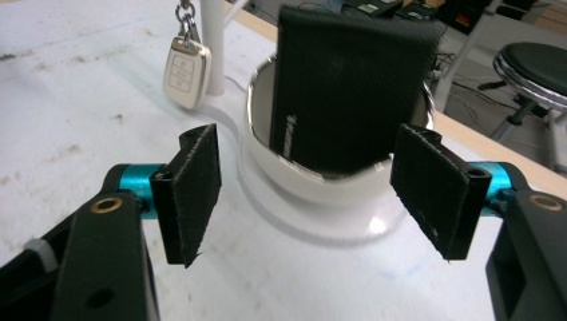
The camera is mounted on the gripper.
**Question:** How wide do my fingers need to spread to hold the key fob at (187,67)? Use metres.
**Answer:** approximately 0.039 metres

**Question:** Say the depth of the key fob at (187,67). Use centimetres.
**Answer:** approximately 26.1 centimetres

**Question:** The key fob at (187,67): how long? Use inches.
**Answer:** approximately 2.3 inches

